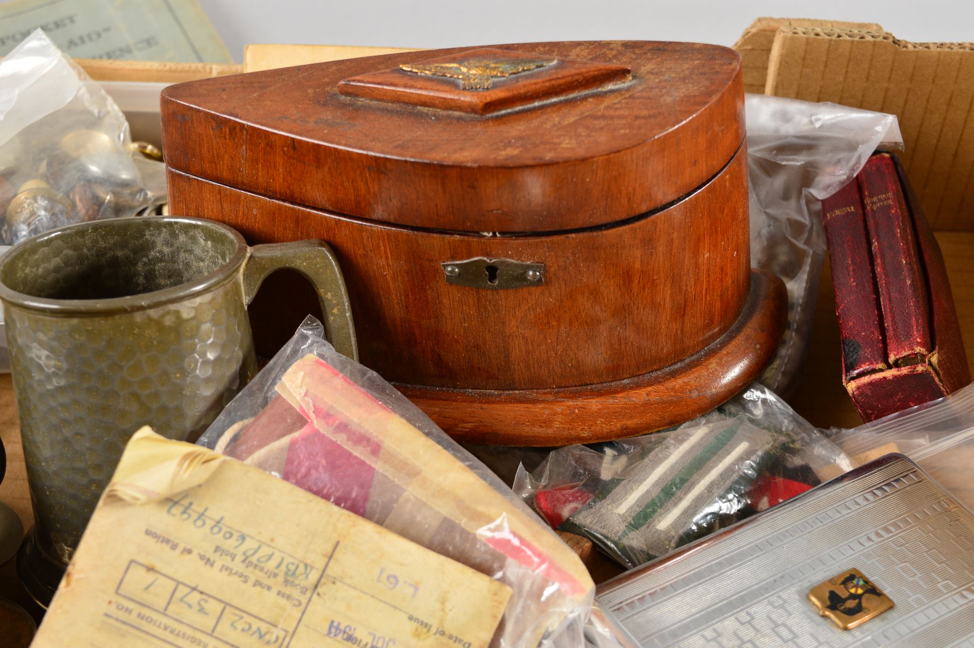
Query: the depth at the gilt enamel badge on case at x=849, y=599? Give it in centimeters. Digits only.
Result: 39.6
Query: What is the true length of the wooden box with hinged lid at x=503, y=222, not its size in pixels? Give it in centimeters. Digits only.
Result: 22.1
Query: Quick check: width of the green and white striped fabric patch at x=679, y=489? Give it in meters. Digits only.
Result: 0.034
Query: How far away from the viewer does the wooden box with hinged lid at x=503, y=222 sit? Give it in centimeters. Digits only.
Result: 42.4
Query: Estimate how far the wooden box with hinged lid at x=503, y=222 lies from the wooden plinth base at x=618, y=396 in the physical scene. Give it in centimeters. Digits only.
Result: 7.9
